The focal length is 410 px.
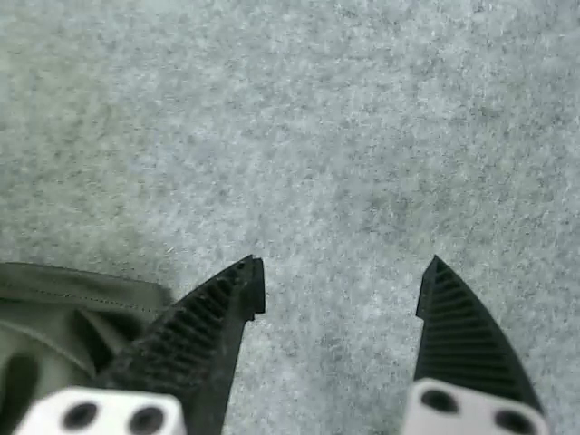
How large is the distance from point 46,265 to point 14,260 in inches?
0.70

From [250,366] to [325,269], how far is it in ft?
0.183

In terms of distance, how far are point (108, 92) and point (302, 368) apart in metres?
0.148

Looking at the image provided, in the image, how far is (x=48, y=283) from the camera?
0.177 metres

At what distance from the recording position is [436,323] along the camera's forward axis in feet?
0.326

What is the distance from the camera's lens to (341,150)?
178 millimetres

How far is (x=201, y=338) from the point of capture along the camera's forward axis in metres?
0.097

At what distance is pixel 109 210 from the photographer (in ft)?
0.592

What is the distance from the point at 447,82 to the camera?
177 mm

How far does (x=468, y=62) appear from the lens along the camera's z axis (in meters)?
0.177

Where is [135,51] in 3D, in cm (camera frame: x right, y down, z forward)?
(-6.3, -6.8, 17.4)

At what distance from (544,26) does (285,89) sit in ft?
0.377

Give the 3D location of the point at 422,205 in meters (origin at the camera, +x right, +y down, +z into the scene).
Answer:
(0.061, -0.003, 0.182)

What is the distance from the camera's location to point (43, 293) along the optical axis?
0.580ft

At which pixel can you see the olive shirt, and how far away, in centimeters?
(54, 313), 16.4 centimeters
